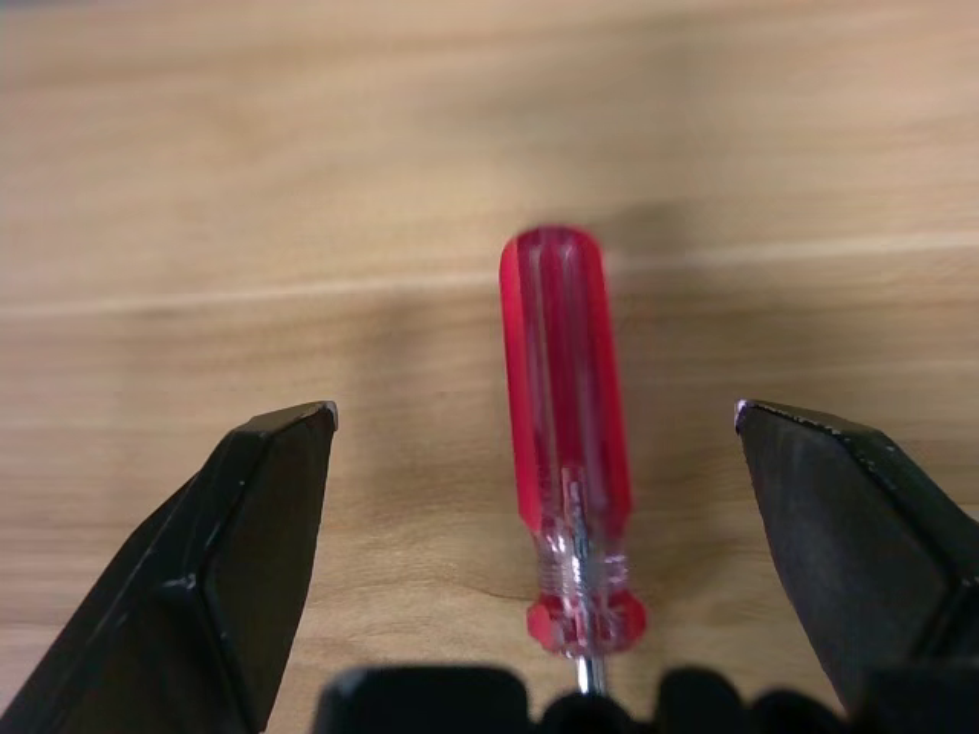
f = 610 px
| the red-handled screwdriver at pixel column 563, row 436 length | 0.084 meters |
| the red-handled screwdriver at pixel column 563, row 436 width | 0.021 meters |
